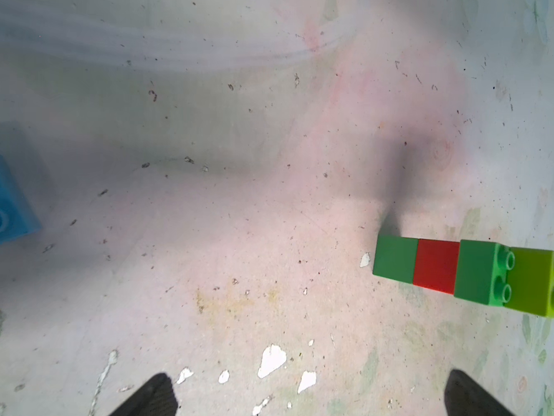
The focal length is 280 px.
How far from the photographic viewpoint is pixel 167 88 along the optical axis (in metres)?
0.156

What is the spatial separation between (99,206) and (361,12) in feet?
0.716

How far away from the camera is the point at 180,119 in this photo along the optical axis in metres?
0.159

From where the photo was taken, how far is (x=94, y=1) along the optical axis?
0.469 ft

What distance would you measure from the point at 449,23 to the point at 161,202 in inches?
12.23

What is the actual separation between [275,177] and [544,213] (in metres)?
0.471

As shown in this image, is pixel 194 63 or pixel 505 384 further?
pixel 505 384

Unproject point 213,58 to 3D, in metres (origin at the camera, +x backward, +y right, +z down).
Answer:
(-0.166, -0.035, -0.079)

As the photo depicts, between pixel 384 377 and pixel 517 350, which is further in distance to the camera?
pixel 517 350

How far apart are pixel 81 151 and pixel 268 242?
0.341 feet

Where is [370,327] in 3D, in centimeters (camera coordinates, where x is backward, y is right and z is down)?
(-22.2, 7.7, 9.2)

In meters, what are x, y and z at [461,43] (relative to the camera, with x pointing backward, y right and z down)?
(-0.279, 0.194, -0.161)

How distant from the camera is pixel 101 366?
143mm

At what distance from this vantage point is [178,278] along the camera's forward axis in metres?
0.158

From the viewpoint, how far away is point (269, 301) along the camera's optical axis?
182 millimetres

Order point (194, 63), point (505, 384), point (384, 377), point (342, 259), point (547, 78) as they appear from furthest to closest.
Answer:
1. point (547, 78)
2. point (505, 384)
3. point (384, 377)
4. point (342, 259)
5. point (194, 63)

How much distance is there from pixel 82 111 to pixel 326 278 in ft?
0.544

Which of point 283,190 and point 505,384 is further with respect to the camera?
point 505,384

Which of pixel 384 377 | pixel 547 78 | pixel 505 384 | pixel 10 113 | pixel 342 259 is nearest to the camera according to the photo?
pixel 10 113

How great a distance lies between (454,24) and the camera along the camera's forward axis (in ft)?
0.899

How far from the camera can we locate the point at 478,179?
299mm

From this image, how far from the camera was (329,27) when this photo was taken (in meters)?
0.202

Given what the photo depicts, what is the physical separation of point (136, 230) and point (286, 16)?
15.3 cm
